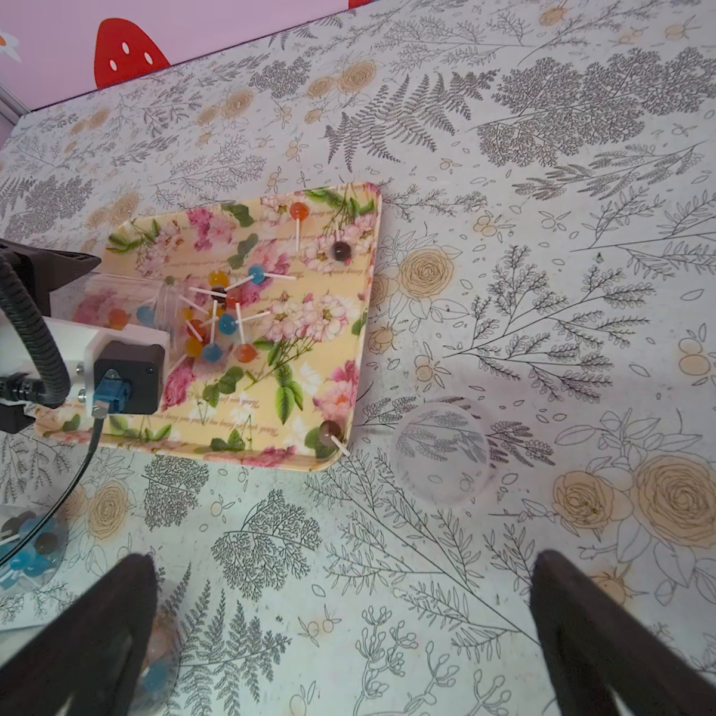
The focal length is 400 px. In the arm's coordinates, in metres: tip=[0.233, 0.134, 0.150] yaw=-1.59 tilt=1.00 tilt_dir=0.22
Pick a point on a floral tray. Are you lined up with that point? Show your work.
Floral tray: pixel (245, 413)
Where the gripper would land if lowered vertically: (433, 582)
Error right in the image ≈ -0.124 m
Error up in the image ≈ 0.100 m
Image right, in the arm's axes = (cos(yaw), sin(yaw)) = (cos(-1.59), sin(-1.59)) = (-0.019, -1.000)
Image up, in the arm's axes = (-sin(yaw), cos(yaw)) = (1.000, -0.019)
Move = error right * image right + error up * image up = -0.124 * (-0.019, -1.000) + 0.100 * (1.000, -0.019) = (0.102, 0.122) m
Target = tip + move = (0.233, 0.134) + (0.102, 0.122) = (0.335, 0.256) m
Length of the move = sqrt(0.102^2 + 0.122^2) = 0.159 m
Lined up (within 0.02 m)? 0.159 >= 0.02, so no
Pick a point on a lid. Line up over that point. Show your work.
Lid: pixel (440, 456)
Where the gripper would land if lowered vertically: (433, 582)
Error right in the image ≈ 0.010 m
Error up in the image ≈ 0.061 m
Image right, in the arm's axes = (cos(yaw), sin(yaw)) = (cos(-1.59), sin(-1.59)) = (-0.019, -1.000)
Image up, in the arm's axes = (-sin(yaw), cos(yaw)) = (1.000, -0.019)
Move = error right * image right + error up * image up = 0.010 * (-0.019, -1.000) + 0.061 * (1.000, -0.019) = (0.061, -0.011) m
Target = tip + move = (0.233, 0.134) + (0.061, -0.011) = (0.294, 0.123) m
Length of the move = sqrt(0.061^2 + (-0.011)^2) = 0.062 m
Lined up before moving (within 0.02 m)? 0.062 >= 0.02, so no
